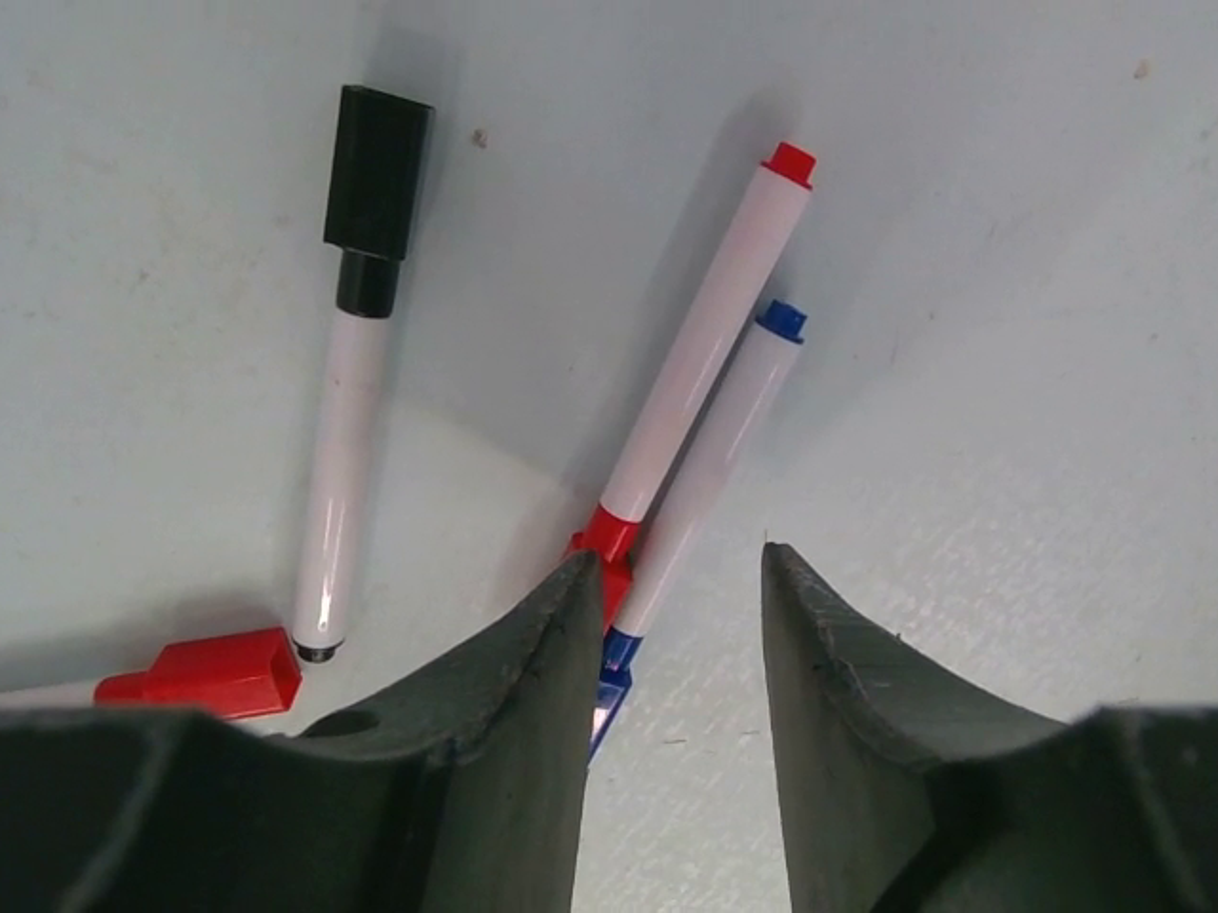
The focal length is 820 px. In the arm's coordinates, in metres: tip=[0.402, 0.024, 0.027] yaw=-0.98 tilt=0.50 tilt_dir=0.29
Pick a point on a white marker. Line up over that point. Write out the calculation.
White marker: at (777, 191)
Going straight down, the gripper lands at: (665, 528)
Offset right in the picture ≈ 0.018 m
Offset up in the picture ≈ 0.063 m
Picture right, in the arm's axes = (cos(yaw), sin(yaw)) = (cos(-0.98), sin(-0.98)) = (0.557, -0.830)
Picture up, in the arm's axes = (-sin(yaw), cos(yaw)) = (0.830, 0.557)
Move = offset right × picture right + offset up × picture up = 0.018 × (0.557, -0.830) + 0.063 × (0.830, 0.557) = (0.062, 0.020) m
Target = tip + move = (0.402, 0.024) + (0.062, 0.020) = (0.464, 0.044) m
Length of the move = √(0.062² + 0.020²) = 0.065 m
Lined up before moving (within 0.02 m)? 0.065 ≥ 0.02, so no
